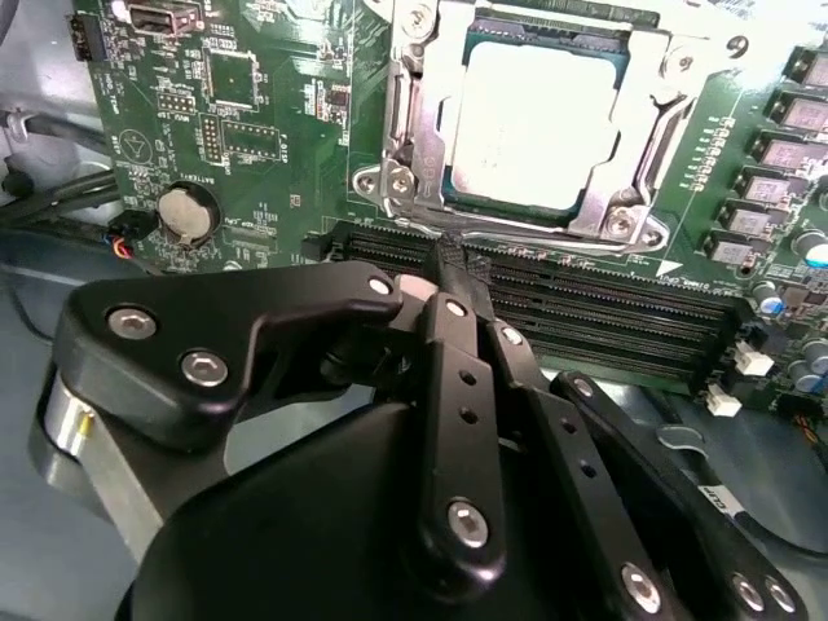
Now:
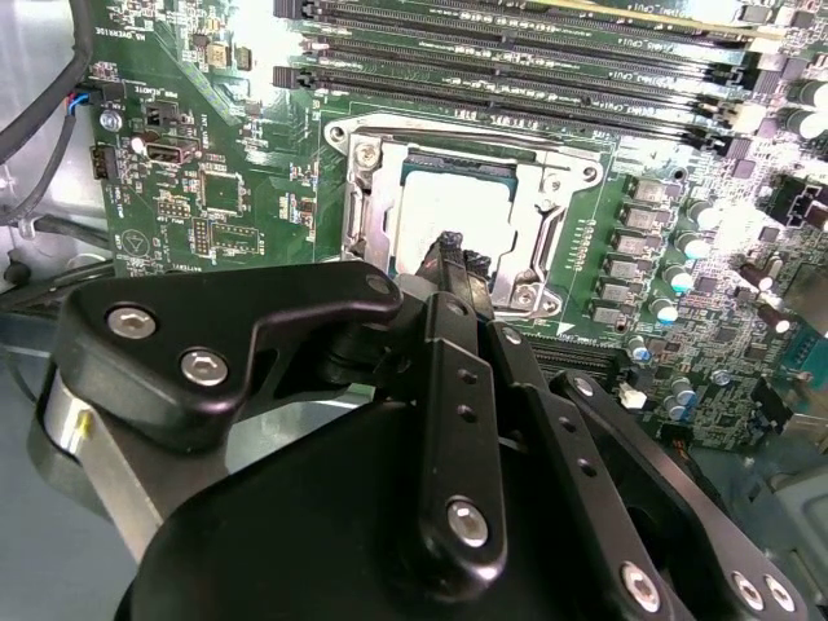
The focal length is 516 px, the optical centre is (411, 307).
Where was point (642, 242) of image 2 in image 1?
[802, 150]
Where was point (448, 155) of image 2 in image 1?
[531, 20]
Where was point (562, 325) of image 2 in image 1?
[665, 264]
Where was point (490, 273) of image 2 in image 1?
[577, 194]
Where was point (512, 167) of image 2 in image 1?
[624, 37]
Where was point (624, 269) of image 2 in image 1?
[767, 190]
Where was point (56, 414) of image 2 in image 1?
on the gripper
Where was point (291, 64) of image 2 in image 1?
out of view
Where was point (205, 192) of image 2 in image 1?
[211, 78]
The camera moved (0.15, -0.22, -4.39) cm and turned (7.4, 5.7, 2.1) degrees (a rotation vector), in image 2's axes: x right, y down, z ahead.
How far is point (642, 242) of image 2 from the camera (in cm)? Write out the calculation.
Same point in image 1: (802, 150)
Lens distortion: small
With the camera's turn undone = (802, 150) rotated by (-7.4, -5.7, -2.1) degrees = (712, 216)
Parallax in x = 712 - 642 = 70 px
Pixels from centre = 712 - 411 = 301 px
Depth = (focal length * move right - pixels from centre * move ahead) / parallax = (516 * 0.15 - 301 * (-4.39)) / 70 = (77.4 - (-1321.39)) / 70 = 1398.79 / 70 = 20.0 cm
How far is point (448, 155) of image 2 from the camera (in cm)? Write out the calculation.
Same point in image 1: (531, 20)
Lens distortion: small
With the camera's turn undone = (531, 20) rotated by (-7.4, -5.7, -2.1) degrees = (464, 103)
Parallax in y = 103 - 155 = -52 px
Pixels from centre = 103 - 307 = -204 px
Depth = (focal length * move down - pixels from centre * move ahead) / parallax = (516 * (-0.22) - (-204) * (-4.39)) / (-52) = (-113.52 - 895.56) / (-52) = -1009.08 / (-52) = 19.4 cm
